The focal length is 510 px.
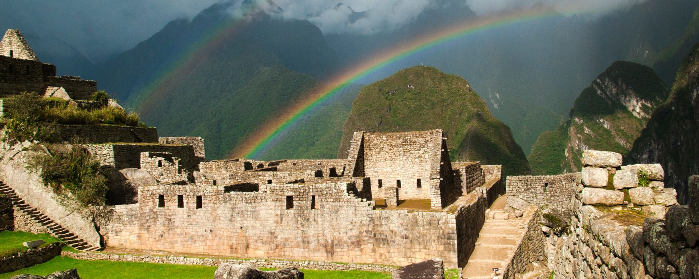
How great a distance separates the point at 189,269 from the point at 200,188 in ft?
8.76

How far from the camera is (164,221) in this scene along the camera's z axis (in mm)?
16747

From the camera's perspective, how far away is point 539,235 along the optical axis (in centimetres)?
1772

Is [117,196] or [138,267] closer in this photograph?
[138,267]

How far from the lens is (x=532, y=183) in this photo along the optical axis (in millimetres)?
23041

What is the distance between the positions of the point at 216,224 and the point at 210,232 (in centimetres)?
36

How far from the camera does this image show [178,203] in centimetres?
1661

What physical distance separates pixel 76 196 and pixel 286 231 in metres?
7.67

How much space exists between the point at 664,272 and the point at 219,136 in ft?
233

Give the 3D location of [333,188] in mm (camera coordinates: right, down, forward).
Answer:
(-482, 1448, 15039)

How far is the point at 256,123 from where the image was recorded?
73.9m

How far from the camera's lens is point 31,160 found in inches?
693

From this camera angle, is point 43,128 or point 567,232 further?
point 43,128

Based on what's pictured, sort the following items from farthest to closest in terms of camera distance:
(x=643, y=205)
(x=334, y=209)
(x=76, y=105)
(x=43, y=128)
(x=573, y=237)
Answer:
(x=76, y=105) > (x=43, y=128) > (x=334, y=209) > (x=573, y=237) > (x=643, y=205)

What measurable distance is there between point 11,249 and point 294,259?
8242mm

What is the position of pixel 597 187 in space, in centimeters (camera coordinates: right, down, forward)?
(357, 69, 731)

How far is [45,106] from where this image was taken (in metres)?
20.4

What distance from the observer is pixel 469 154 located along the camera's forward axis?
71747mm

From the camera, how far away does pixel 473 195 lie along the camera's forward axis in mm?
21090

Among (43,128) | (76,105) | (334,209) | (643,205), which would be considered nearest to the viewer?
(643,205)

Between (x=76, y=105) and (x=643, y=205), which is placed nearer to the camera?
(x=643, y=205)

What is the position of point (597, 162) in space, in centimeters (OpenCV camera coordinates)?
(362, 33, 741)

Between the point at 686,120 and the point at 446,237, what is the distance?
263ft
